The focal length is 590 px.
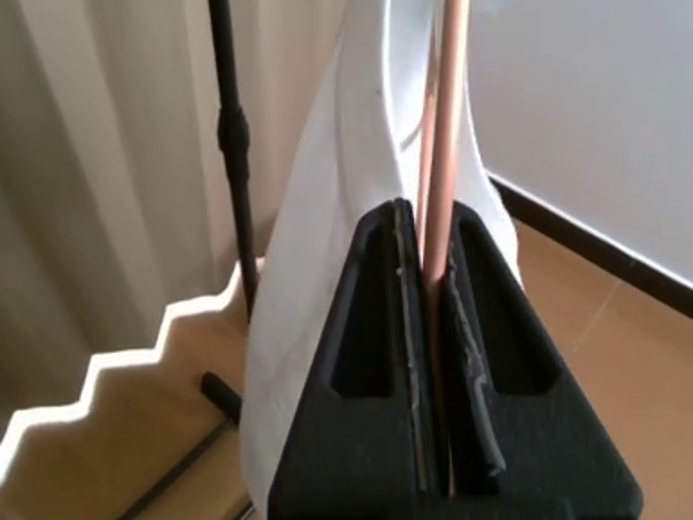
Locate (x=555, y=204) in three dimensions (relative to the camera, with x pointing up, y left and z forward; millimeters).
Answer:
(149, -554, 1529)

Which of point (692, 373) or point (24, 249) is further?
point (692, 373)

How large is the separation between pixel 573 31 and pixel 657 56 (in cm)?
18.7

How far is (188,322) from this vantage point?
4.570 feet

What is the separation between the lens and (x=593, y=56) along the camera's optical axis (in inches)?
48.85

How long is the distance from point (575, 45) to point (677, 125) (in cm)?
27.8

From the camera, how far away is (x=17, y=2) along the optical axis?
2.335 ft

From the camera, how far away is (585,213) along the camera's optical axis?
1483 mm

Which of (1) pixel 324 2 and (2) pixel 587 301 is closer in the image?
(1) pixel 324 2

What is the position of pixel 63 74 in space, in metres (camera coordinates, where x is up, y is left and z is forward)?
(0.257, 0.390, 0.821)

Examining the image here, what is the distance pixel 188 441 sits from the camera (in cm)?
121.4

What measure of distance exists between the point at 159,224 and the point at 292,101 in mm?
373

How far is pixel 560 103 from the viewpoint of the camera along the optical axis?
1.359 m

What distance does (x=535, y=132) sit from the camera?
145.2 cm

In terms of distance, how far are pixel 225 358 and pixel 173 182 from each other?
43.1 cm

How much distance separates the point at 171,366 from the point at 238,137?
81.7 cm

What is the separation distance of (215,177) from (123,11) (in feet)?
1.367

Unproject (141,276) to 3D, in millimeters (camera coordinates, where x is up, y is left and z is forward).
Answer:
(-32, 414, 1207)

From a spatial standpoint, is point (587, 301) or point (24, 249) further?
point (587, 301)

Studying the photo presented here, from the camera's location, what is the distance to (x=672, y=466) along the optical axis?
3.962 feet

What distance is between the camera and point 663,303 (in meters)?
1.473
